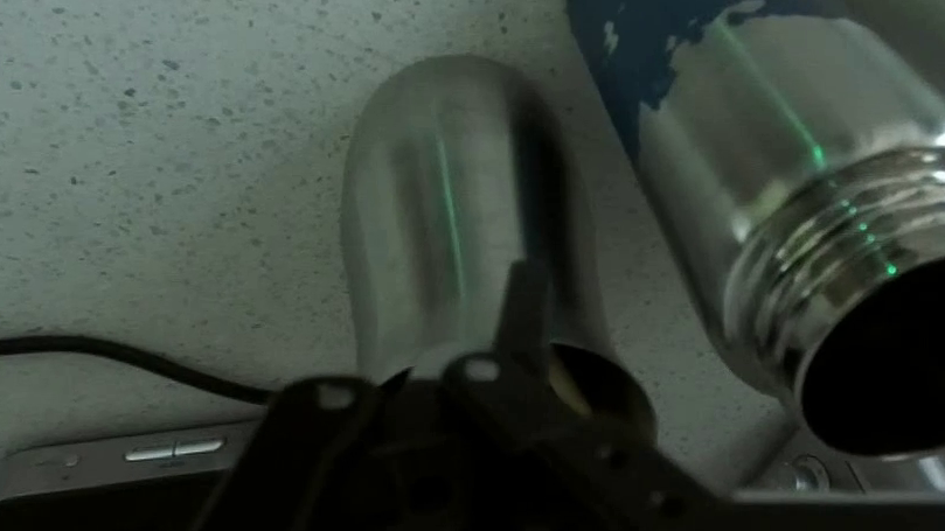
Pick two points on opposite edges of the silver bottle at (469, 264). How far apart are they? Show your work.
True span ≈ 7.4 cm
Edge pixels: (350, 301), (590, 228)
Span in pixels = √((590 - 350)² + (301 - 228)²) = 251 px
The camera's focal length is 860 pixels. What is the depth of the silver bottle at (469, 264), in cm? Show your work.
Distance = focal length × true span / span in pixels = 860 × 7.4 / 251 = 25.4 cm
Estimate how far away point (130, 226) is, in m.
0.332
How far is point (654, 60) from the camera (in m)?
0.219
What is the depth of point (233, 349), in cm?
37.3
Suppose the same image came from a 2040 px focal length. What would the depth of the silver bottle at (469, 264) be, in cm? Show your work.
Distance = focal length × true span / span in pixels = 2040 × 7.4 / 251 = 60.1 cm
